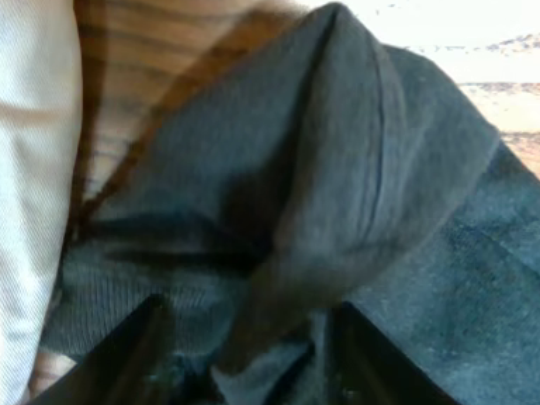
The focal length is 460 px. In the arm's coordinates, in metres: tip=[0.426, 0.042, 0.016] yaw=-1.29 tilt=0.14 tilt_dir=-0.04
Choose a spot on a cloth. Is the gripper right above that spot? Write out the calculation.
Cloth: pixel (328, 189)
Where the gripper would land: (249, 318)
Error right in the picture ≈ 0.014 m
Error up in the picture ≈ 0.031 m
Picture right, in the arm's axes = (cos(yaw), sin(yaw)) = (cos(-1.29), sin(-1.29)) = (0.277, -0.961)
Picture up, in the arm's axes = (-sin(yaw), cos(yaw)) = (0.961, 0.277)
Move = error right × picture right + error up × picture up = 0.014 × (0.277, -0.961) + 0.031 × (0.961, 0.277) = (0.034, -0.005) m
Goal = tip + move = (0.426, 0.042) + (0.034, -0.005) = (0.460, 0.037) m
Distance to move = √(0.034² + (-0.005)²) = 0.034 m
Lined up (within 0.02 m)? 0.034 ≥ 0.02, so no
